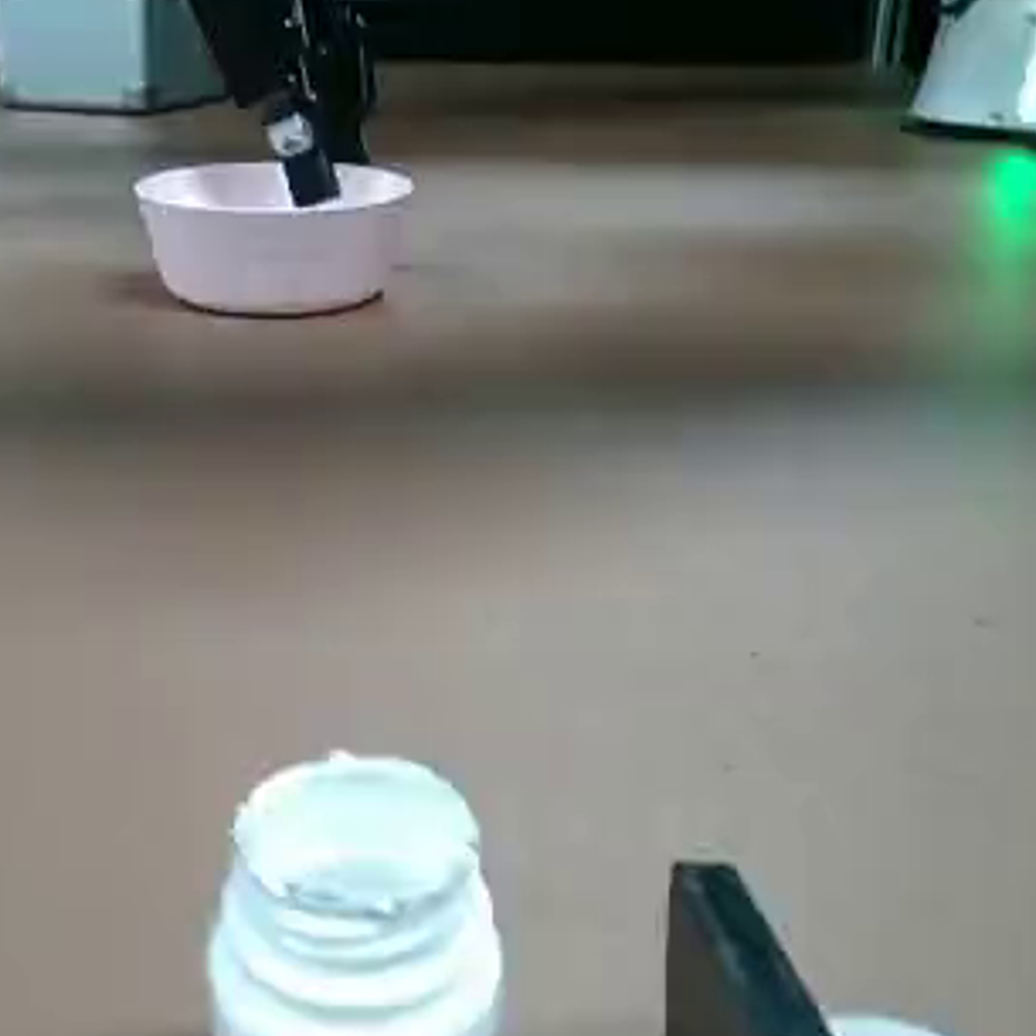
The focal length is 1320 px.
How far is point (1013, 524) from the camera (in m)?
0.353
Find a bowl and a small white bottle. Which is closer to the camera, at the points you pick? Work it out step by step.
Bowl: at (276, 236), depth ~ 52.4 cm
Small white bottle: at (348, 1000), depth ~ 13.9 cm
Depths: 13.9 < 52.4
Closer to the camera: small white bottle
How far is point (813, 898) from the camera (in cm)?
21.5
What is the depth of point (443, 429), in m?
0.422
